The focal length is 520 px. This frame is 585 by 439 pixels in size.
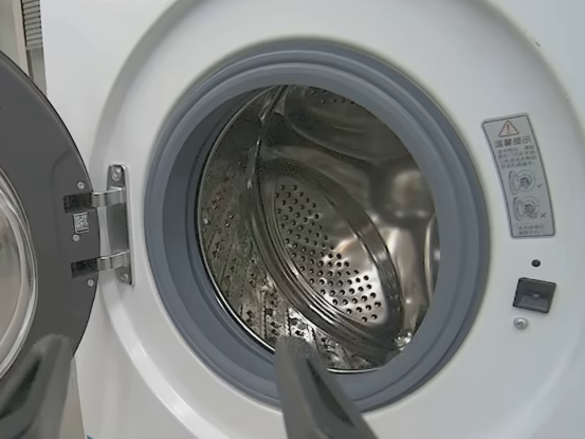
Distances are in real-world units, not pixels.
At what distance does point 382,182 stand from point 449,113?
0.422 metres

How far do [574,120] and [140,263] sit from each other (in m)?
0.404

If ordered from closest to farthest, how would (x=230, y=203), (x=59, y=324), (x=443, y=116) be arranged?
(x=443, y=116), (x=59, y=324), (x=230, y=203)

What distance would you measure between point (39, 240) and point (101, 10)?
0.774 ft

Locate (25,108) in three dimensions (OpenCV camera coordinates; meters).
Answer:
(-0.249, -0.109, 0.470)

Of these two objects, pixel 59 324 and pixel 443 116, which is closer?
pixel 443 116

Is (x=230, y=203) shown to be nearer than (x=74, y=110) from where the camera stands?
No

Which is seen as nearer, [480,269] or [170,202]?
[480,269]

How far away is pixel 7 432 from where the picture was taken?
2.68 inches

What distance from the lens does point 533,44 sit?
36.2 centimetres

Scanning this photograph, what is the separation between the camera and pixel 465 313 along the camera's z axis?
41.8 cm

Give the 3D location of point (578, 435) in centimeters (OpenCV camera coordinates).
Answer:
(18.7, 14.5, 37.9)

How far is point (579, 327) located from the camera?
1.251ft

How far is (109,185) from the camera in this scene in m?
0.570

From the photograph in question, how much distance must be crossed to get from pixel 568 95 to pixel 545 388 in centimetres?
19.3

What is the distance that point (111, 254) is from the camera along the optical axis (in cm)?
57.0

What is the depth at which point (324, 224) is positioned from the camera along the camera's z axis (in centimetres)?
86.8

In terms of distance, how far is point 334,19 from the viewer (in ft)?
1.413

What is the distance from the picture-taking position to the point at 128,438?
2.030 feet

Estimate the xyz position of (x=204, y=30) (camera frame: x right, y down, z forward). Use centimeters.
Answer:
(-7.9, -16.5, 48.4)

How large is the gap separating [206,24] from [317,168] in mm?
407

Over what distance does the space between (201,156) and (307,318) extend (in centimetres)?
37.7

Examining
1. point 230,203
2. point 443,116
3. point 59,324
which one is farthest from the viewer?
point 230,203
